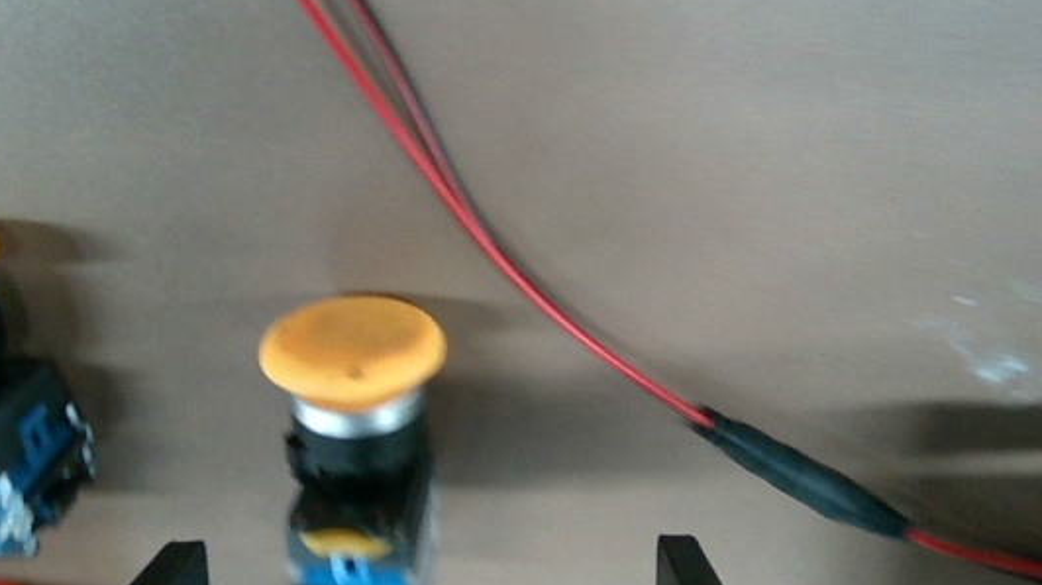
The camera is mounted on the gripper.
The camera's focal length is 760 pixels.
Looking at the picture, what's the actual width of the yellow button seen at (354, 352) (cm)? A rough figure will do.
roughly 4 cm
